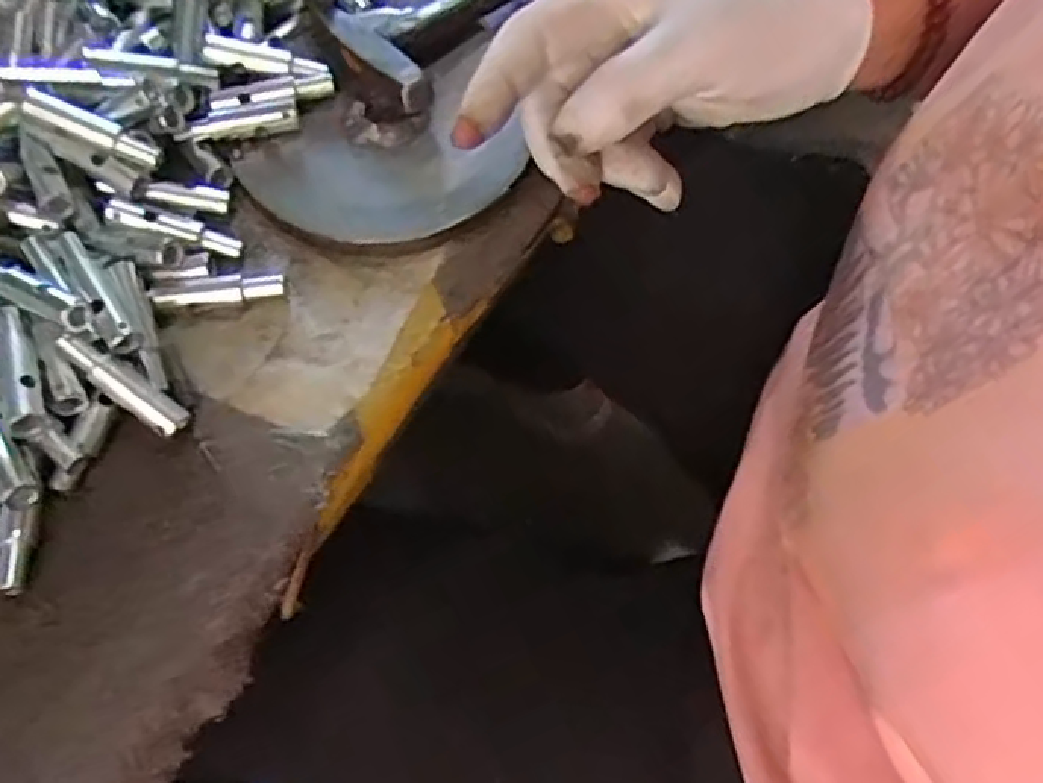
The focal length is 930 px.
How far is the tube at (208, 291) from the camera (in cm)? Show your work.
Edge pixels: (150, 300), (285, 283)
Actual size ≈ 5.2 cm
Apparent size = √((285 − 150)² + (300 − 283)²) = 136 px
Depth = focal length × actual size / apparent size = 930 × 5.2 / 136 = 35.6 cm
